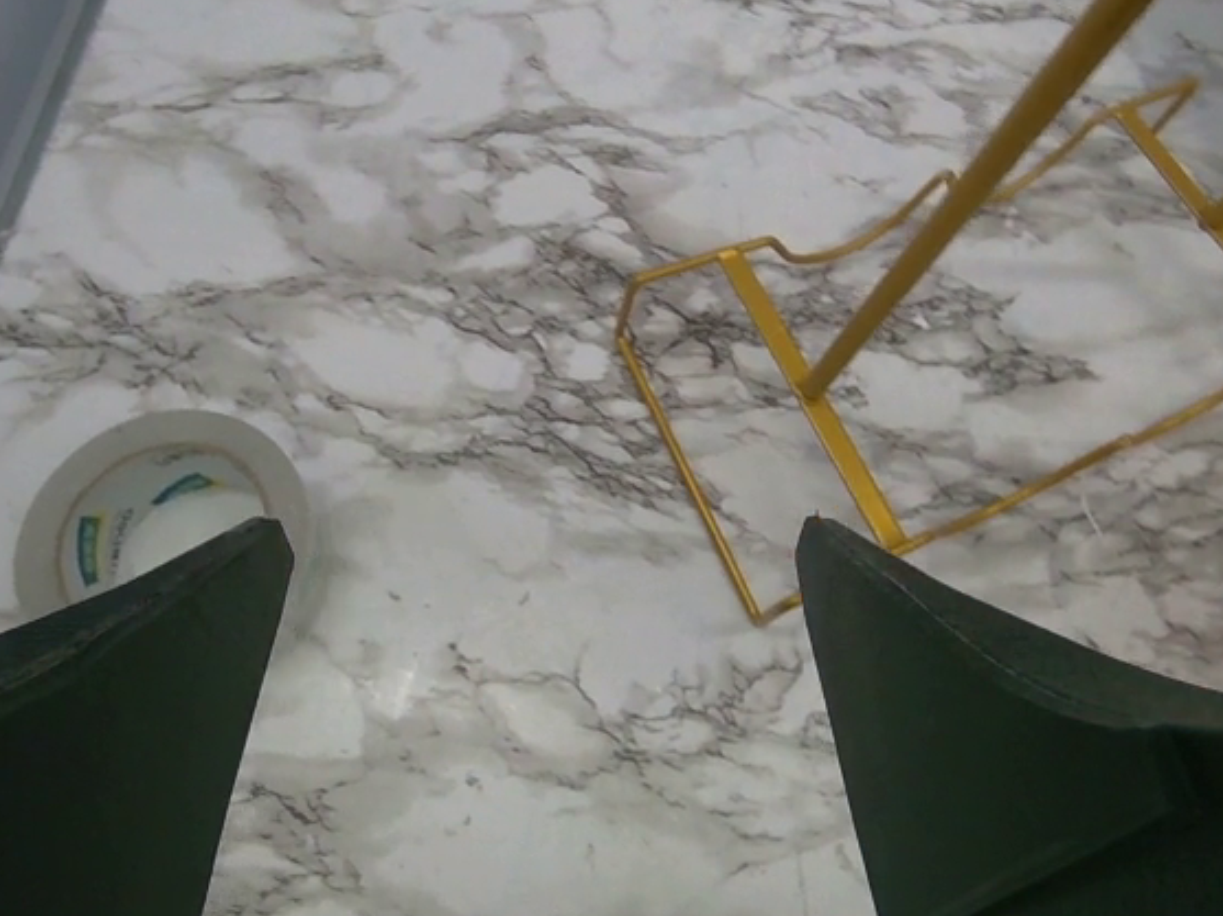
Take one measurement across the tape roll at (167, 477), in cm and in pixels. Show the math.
Actual size ≈ 11.0 cm
Edges: (30, 509), (313, 524)
Size in pixels = √((313 - 30)² + (524 - 509)²) = 283 px
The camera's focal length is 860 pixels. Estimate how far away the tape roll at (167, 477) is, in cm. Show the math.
Distance from the camera = focal length · actual size / size in pixels = 860 · 11.0 / 283 = 33.4 cm
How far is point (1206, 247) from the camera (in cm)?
46.4
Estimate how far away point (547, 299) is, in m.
0.429
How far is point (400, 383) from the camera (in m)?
0.407
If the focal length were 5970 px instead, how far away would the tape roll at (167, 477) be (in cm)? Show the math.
Distance from the camera = focal length · actual size / size in pixels = 5970 · 11.0 / 283 = 232.0 cm
